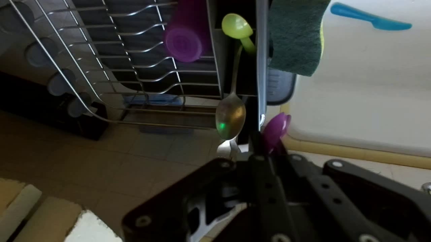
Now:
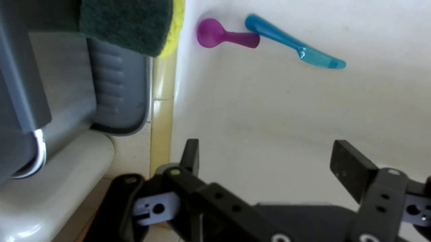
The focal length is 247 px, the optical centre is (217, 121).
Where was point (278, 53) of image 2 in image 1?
[356, 26]
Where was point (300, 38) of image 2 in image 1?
[373, 12]
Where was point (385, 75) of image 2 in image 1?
out of view
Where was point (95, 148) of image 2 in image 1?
hidden
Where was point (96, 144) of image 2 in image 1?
hidden
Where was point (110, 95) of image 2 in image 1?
[271, 87]
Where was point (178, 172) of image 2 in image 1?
on the gripper
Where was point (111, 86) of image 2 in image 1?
[273, 83]
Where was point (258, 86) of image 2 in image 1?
[339, 50]
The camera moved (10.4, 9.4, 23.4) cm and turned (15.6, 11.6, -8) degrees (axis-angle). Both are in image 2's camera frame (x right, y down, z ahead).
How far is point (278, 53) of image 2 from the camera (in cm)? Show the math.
In image 1: (356, 26)
Lens distortion: small
With the camera's turn undone = (356, 26) rotated by (-15.6, -11.6, 8) degrees = (297, 116)
Parallax in y = 116 - 53 = 63 px
Pixels from centre = 116 - 121 = -5 px
Depth = (focal length * move down - pixels from centre * move ahead) / parallax = (247 * 9.4 - (-5) * 23.4) / 63 = (2321.8 - (-117)) / 63 = 2438.8 / 63 = 38.7 cm
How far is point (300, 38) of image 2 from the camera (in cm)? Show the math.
In image 1: (373, 12)
Lens distortion: small
With the camera's turn undone = (373, 12) rotated by (-15.6, -11.6, 8) degrees = (310, 107)
Parallax in y = 107 - 38 = 69 px
Pixels from centre = 107 - 121 = -14 px
Depth = (focal length * move down - pixels from centre * move ahead) / parallax = (247 * 9.4 - (-14) * 23.4) / 69 = (2321.8 - (-327.6)) / 69 = 2649.4 / 69 = 38.4 cm
